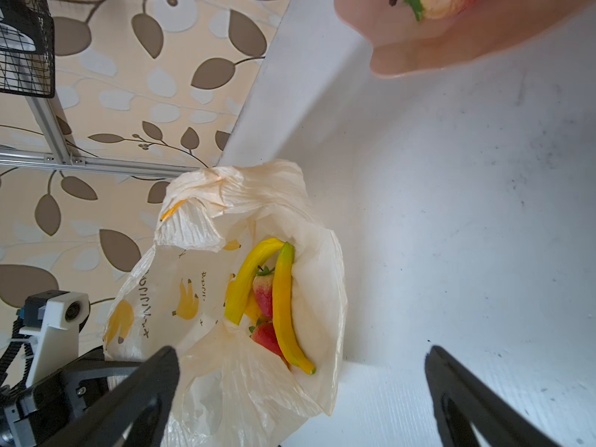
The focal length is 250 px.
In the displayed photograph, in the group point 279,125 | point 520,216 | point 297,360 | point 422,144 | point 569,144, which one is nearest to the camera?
point 569,144

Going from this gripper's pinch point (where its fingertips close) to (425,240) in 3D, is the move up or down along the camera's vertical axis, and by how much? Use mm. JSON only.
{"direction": "up", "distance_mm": 33}

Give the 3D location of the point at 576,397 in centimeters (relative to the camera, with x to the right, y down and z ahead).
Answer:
(16.8, 9.9, 15.0)

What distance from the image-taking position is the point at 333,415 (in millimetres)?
350

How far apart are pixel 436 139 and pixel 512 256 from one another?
0.347 ft

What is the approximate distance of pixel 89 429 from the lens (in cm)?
6.6

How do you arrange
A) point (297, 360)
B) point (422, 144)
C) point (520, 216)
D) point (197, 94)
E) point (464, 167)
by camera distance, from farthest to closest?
point (197, 94)
point (297, 360)
point (422, 144)
point (464, 167)
point (520, 216)

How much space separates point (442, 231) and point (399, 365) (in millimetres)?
138

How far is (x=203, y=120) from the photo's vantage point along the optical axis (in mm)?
717

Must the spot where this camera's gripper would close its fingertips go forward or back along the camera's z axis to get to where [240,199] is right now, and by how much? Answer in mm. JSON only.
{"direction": "forward", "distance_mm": 134}

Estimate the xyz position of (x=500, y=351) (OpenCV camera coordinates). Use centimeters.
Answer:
(14.8, 8.8, 18.2)

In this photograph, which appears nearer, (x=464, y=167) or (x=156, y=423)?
(x=156, y=423)

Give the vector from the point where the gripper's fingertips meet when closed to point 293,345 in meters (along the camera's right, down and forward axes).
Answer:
(-0.006, 0.095, 0.221)

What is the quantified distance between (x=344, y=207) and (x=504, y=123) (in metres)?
0.18

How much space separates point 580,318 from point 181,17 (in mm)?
654

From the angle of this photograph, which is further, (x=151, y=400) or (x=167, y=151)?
(x=167, y=151)

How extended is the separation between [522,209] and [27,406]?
1.469 ft

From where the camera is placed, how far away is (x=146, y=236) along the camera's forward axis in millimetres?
825

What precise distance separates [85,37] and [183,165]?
17.94 inches

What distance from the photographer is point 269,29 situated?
513 millimetres

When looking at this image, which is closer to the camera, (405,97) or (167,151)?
(405,97)

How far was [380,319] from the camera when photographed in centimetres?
27.5

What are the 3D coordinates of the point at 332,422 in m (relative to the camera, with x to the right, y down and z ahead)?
(0.047, 0.259, 0.352)

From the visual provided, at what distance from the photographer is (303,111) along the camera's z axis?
15.83 inches

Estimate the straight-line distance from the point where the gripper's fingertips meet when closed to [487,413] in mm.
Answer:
57

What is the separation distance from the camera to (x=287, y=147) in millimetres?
449

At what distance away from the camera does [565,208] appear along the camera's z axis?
151 millimetres
